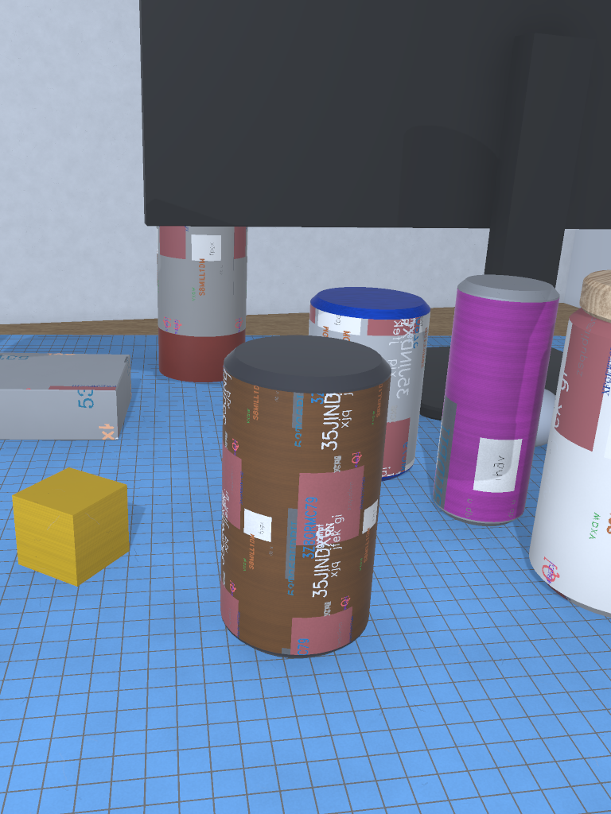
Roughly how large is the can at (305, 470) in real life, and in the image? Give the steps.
Real size: about 13.2 cm
Edge pixels: (303, 658), (307, 336)
Size in the image = sqrt((307 - 303)^2 + (658 - 336)^2) = 322 px
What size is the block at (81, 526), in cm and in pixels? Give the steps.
Real size: about 5.2 cm
Edge pixels: (15, 529), (127, 524)
Size in the image = sqrt((127 - 15)^2 + (529 - 524)^2) = 112 px
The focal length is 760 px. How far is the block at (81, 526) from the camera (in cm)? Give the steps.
Depth = focal length * real size / size in the image = 760 * 5.2 / 112 = 35.3 cm
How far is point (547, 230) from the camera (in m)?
0.615
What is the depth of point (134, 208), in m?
3.520
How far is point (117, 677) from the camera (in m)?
0.296
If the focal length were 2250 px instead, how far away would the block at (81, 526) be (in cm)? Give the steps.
Depth = focal length * real size / size in the image = 2250 * 5.2 / 112 = 104.5 cm
